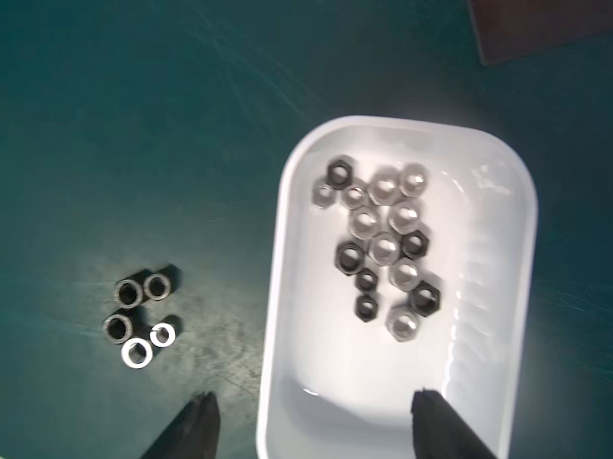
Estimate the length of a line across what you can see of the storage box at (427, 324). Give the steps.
True size ≈ 17.3 cm
Opposite edges: (268, 309), (523, 334)
Apparent size = √((523 - 268)² + (334 - 309)²) = 256 px
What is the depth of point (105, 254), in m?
0.276
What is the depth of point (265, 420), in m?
0.215
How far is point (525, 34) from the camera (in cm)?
27.0
